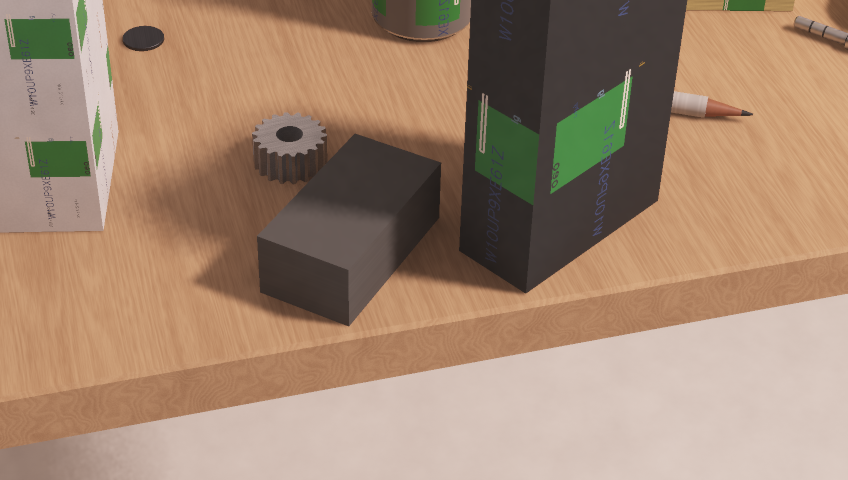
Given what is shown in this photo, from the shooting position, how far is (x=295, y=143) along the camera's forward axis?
2.450 feet

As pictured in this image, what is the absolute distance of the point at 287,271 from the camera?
67.7 centimetres

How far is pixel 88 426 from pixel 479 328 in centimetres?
16.6

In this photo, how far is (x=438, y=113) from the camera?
79.4cm

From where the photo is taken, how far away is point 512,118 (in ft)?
2.126

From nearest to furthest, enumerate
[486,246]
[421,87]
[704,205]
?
[486,246], [704,205], [421,87]

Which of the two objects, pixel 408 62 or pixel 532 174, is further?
pixel 408 62

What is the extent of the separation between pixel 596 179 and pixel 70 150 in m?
0.222

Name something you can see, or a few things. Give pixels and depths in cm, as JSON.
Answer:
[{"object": "gear", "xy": [289, 147], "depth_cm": 74.4}, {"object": "block", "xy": [349, 229], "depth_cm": 67.7}]

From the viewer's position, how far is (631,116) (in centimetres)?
68.9

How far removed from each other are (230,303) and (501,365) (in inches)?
48.05

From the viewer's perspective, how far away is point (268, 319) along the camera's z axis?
2.232ft

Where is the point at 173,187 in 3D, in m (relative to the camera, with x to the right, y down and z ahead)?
(-0.114, -0.024, 0.746)

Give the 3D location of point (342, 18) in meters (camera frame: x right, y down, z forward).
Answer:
(-0.042, -0.115, 0.857)

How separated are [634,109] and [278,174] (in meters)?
0.168

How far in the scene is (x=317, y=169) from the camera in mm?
752

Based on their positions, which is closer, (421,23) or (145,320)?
(145,320)

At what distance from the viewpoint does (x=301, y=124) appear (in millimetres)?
758
